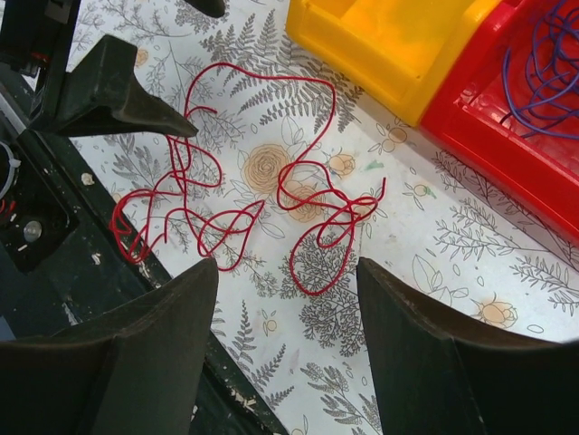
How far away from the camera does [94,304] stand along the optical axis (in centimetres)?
29.7

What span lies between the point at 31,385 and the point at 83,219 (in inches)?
12.19

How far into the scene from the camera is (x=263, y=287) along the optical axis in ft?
0.846

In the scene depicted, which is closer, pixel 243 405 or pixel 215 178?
pixel 243 405

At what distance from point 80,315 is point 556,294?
0.349 m

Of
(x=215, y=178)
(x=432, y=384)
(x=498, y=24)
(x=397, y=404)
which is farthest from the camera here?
(x=215, y=178)

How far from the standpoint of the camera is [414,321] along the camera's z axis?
3.26 inches

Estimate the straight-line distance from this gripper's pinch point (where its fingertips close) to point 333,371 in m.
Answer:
0.122

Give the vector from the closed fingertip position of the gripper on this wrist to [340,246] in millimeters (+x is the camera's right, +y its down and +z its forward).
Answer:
(37, -1, 100)

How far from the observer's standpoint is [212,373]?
0.268 meters

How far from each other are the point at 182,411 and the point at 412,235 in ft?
0.600

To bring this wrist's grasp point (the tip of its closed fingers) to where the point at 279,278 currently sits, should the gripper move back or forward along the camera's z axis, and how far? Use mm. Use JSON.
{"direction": "forward", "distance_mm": 107}

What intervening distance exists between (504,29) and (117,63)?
176 mm

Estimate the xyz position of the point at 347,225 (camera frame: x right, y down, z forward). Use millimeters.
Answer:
(41, 3, 250)

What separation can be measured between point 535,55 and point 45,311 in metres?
0.418

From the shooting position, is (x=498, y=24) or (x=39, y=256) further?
(x=39, y=256)

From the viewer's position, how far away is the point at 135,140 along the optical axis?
0.311 m

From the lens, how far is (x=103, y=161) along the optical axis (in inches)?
12.43

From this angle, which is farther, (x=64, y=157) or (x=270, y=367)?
(x=64, y=157)

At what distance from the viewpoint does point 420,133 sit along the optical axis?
248 millimetres

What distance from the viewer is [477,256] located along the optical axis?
22.5cm

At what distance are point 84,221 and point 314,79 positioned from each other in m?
0.235

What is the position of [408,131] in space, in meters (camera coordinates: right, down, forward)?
(0.084, -0.063, 0.250)

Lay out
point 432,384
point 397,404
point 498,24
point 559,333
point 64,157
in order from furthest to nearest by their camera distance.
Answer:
point 64,157, point 559,333, point 498,24, point 397,404, point 432,384

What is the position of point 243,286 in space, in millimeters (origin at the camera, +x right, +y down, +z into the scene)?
(-34, 48, 262)

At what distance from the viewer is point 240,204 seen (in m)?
0.274

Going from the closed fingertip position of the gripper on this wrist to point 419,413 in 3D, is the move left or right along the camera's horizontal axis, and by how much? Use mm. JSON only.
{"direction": "right", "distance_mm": 30}
